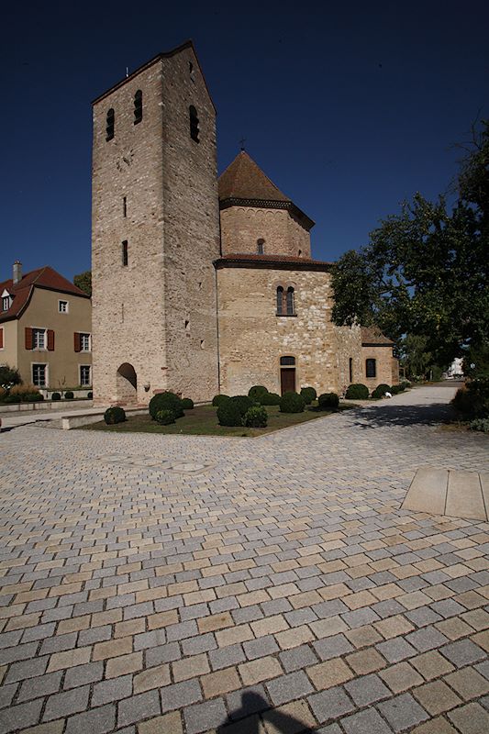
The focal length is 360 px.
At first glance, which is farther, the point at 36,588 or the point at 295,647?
the point at 36,588

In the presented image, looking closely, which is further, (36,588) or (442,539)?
(442,539)

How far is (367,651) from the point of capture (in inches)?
90.1

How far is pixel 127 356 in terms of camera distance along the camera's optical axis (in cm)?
2039

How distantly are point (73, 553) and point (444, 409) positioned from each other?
1688 cm

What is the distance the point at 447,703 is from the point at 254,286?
2227cm

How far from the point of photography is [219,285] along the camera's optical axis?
23234mm

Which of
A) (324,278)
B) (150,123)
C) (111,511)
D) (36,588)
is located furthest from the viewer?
(324,278)

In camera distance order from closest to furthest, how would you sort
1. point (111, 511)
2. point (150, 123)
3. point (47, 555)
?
point (47, 555), point (111, 511), point (150, 123)

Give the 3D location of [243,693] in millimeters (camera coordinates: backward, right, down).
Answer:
(-2020, -5, 1817)

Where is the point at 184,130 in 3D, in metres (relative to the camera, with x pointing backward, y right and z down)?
(-21.42, -3.52, -13.96)

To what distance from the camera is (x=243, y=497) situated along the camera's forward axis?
5227 mm

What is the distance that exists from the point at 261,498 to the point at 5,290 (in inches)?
1326

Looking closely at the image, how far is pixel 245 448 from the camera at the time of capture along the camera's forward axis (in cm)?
903

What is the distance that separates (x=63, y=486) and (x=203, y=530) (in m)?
3.34

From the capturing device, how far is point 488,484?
5.38 m

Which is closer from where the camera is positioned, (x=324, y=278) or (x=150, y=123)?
(x=150, y=123)

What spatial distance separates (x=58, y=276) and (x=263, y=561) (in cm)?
3506

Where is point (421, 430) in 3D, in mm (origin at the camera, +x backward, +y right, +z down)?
(-10664, 5208, 1875)

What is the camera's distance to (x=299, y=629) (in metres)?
2.50

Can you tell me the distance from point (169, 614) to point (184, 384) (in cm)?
1765

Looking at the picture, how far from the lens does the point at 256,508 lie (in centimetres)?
477

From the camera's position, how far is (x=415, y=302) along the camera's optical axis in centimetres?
997
